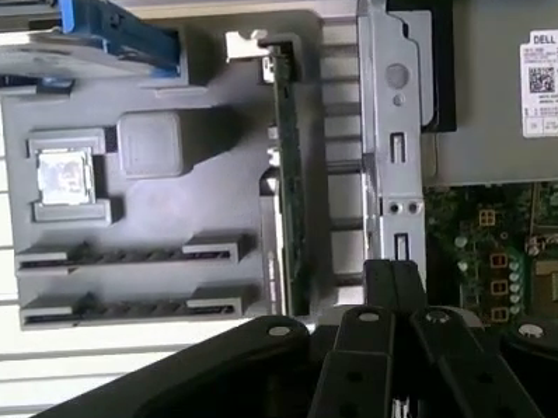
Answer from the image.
The real-world width of the small square silver processor at x=65, y=167 is close to 35 mm.
The camera depth at the small square silver processor at x=65, y=167 is 358 mm.
